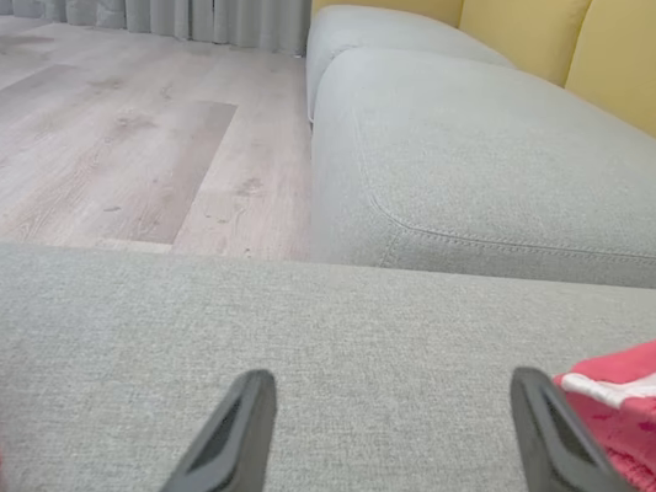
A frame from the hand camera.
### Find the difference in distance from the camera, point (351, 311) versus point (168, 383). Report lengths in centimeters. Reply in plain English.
7.3 centimeters more distance.

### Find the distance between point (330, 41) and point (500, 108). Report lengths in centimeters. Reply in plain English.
It's about 99.2 centimeters.

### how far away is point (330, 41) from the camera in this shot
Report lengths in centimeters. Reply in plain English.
Depth: 180.8 centimeters.

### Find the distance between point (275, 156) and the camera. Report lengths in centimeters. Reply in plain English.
It's 178.1 centimeters away.

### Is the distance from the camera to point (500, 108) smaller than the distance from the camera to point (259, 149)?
yes

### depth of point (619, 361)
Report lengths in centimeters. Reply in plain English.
Approximately 20.1 centimeters.

